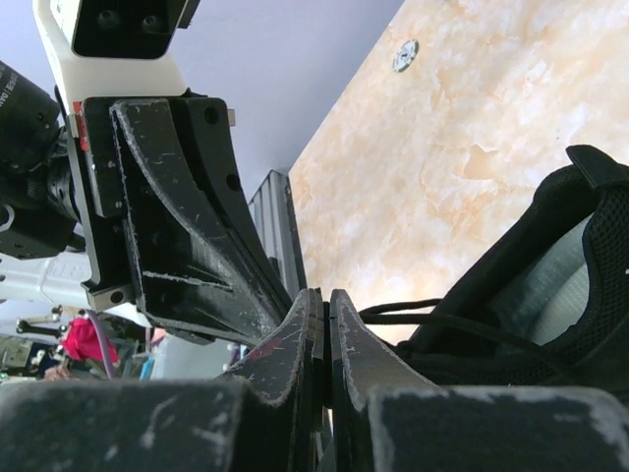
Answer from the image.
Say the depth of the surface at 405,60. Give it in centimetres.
49.1
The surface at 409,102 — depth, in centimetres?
45.4
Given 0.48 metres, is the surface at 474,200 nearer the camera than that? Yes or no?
Yes.
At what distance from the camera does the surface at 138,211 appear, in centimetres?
19.2
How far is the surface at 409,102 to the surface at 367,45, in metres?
0.231
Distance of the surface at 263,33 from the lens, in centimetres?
61.1
